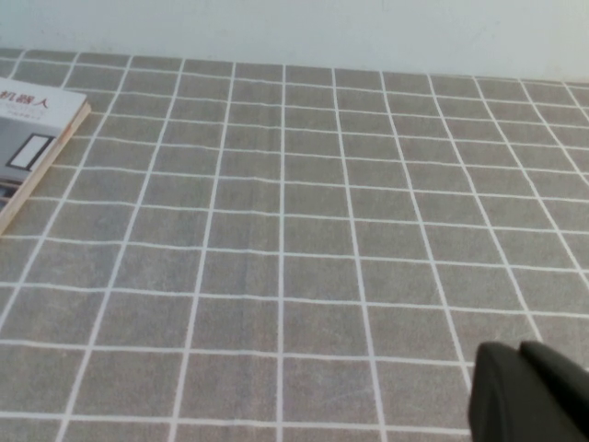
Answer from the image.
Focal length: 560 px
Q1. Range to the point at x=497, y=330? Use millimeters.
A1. 320 mm

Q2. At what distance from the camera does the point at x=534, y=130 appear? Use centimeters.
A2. 50.3 cm

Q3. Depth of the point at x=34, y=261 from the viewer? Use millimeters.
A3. 323 mm

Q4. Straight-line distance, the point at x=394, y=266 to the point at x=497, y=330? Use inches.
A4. 2.7 in

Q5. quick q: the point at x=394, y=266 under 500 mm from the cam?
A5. yes

